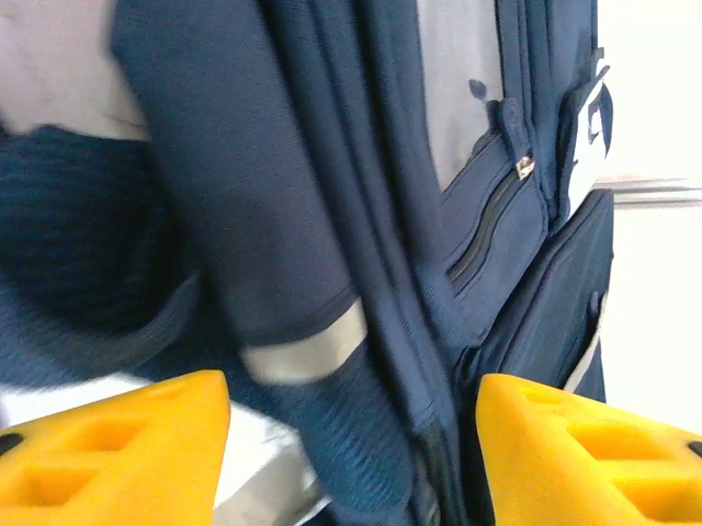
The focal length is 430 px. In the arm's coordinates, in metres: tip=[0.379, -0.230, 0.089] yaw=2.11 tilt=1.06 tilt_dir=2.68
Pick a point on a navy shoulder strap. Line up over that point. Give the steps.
Navy shoulder strap: pixel (330, 396)
Where the gripper would land: (294, 380)
Offset right in the image ≈ 0.009 m
Offset up in the image ≈ -0.006 m
Image right, in the arm's axes = (cos(yaw), sin(yaw)) = (cos(2.11), sin(2.11)) = (-0.513, 0.858)
Image up, in the arm's axes = (-sin(yaw), cos(yaw)) = (-0.858, -0.513)
Move = offset right × image right + offset up × image up = 0.009 × (-0.513, 0.858) + (-0.006) × (-0.858, -0.513) = (0.001, 0.011) m
New position = tip + move = (0.379, -0.230) + (0.001, 0.011) = (0.380, -0.219) m
Distance to move = √(0.001² + 0.011²) = 0.011 m
Lined up to begin with (within 0.02 m)? 0.011 < 0.02, so yes
